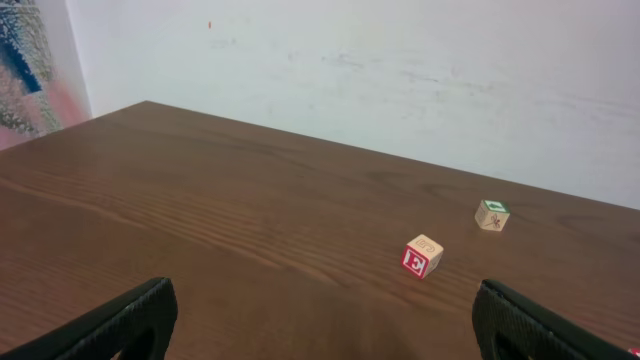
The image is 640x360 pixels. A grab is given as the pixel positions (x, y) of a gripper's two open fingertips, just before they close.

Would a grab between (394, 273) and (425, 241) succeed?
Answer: Yes

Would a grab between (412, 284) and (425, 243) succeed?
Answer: Yes

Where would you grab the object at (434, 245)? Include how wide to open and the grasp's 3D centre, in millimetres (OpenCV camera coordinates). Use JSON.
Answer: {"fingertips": [[387, 264], [443, 254]], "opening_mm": 74, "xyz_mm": [105, 88, 362]}

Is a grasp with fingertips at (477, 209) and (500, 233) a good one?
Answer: Yes

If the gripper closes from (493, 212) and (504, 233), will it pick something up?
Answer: Yes

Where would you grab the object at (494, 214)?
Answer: [[470, 217], [508, 224]]

